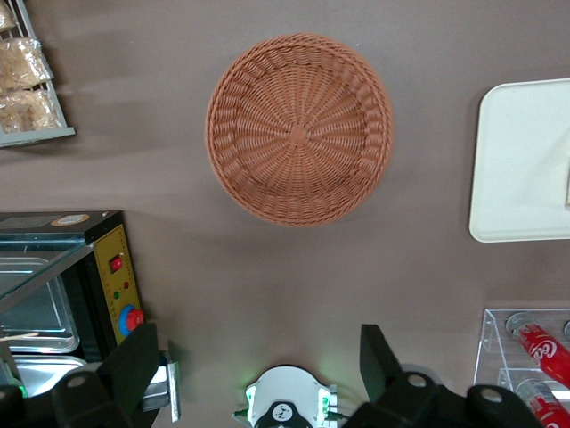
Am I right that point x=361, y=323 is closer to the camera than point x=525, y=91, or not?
no

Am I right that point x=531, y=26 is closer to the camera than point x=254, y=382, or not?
yes

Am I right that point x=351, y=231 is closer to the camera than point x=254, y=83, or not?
no

